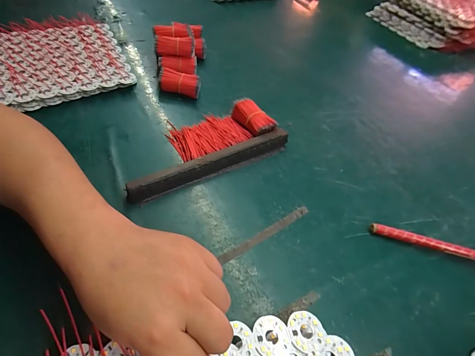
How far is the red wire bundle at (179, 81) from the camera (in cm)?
47.4
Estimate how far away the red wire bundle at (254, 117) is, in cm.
42.3
